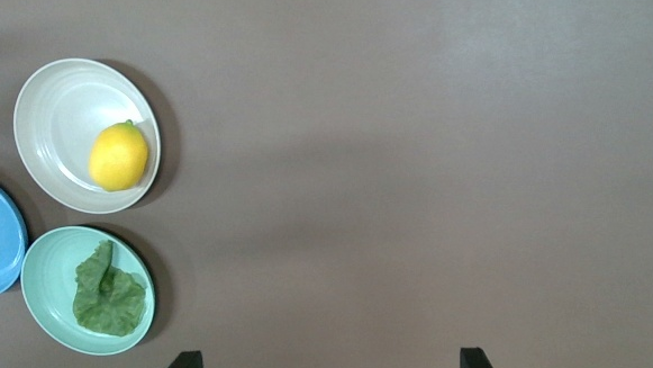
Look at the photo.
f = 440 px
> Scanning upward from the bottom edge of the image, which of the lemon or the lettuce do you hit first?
the lettuce
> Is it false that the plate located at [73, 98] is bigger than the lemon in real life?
no
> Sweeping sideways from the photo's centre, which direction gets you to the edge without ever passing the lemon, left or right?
right
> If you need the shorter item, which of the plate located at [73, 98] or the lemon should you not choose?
the plate
